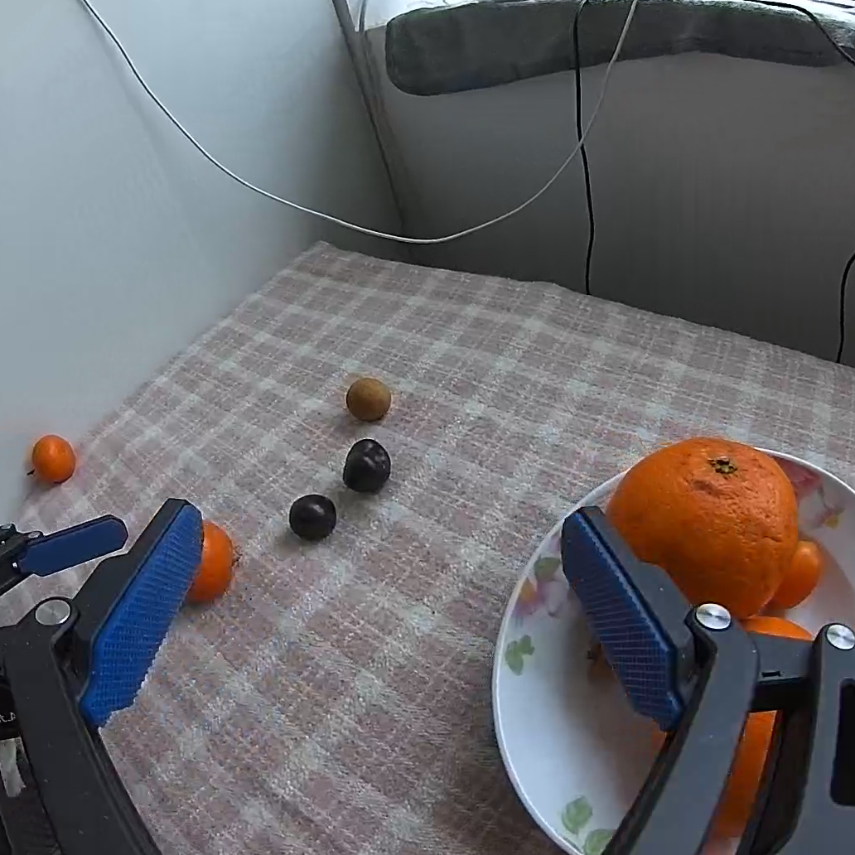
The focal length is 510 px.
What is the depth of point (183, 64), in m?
0.349
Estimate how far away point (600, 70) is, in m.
0.317
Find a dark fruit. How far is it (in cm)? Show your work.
Pixel: (366, 470)
Edges: (361, 491), (375, 440)
Size in pixels = sqrt((375 - 361)^2 + (491 - 440)^2) = 53 px
Real size: about 2.7 cm
Distance from the camera = focal length * real size / size in pixels = 510 * 2.7 / 53 = 26.0 cm
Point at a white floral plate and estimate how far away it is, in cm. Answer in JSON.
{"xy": [578, 755], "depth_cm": 12.7}
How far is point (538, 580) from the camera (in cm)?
17.2
